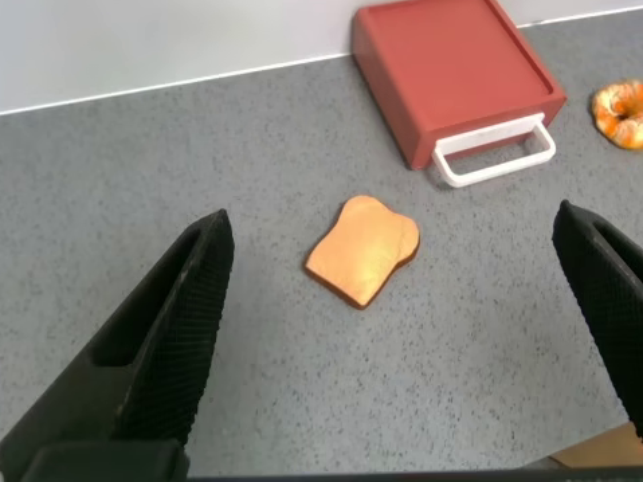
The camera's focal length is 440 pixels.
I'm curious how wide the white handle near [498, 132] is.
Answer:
61 mm
